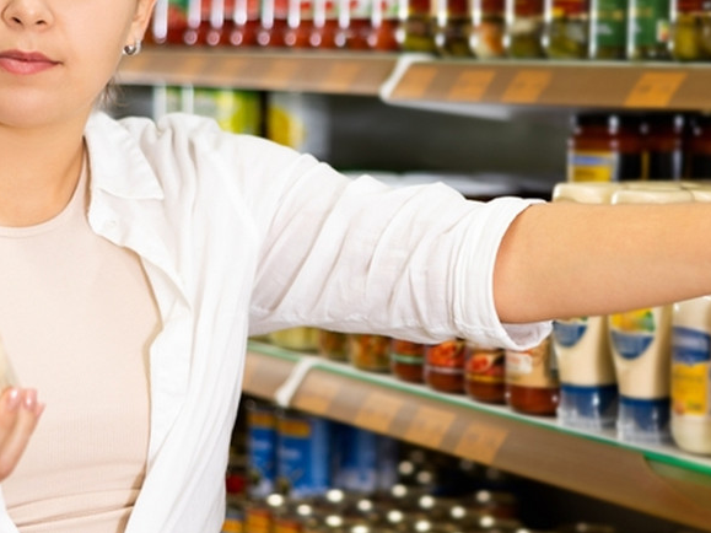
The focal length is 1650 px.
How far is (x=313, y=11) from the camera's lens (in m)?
2.86

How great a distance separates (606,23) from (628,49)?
47 mm

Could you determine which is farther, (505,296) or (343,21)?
(343,21)

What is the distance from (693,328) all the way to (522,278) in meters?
0.37

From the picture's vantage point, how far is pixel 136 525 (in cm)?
159

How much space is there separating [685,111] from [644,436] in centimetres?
62

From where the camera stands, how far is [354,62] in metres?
2.60

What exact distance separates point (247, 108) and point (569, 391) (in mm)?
1227

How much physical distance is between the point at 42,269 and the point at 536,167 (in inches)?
67.4

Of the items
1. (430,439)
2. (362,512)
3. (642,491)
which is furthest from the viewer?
(362,512)

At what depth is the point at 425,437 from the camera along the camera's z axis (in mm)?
2378

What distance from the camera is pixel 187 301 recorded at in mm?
1660

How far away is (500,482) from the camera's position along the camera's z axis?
301 centimetres

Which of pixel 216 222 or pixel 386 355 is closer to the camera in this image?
pixel 216 222

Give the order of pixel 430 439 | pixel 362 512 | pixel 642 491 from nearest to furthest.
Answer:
pixel 642 491
pixel 430 439
pixel 362 512

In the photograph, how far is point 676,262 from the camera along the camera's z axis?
4.87 ft

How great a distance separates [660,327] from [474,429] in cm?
39

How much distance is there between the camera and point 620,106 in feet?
6.74

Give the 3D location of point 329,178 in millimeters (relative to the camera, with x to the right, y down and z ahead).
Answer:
(-27, -93, 1744)

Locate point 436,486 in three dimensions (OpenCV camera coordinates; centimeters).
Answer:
(15, 40, 302)

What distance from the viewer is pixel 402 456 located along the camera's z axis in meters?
3.32

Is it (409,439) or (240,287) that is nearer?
(240,287)

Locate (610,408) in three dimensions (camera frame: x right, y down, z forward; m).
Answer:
(0.32, 0.18, 2.11)
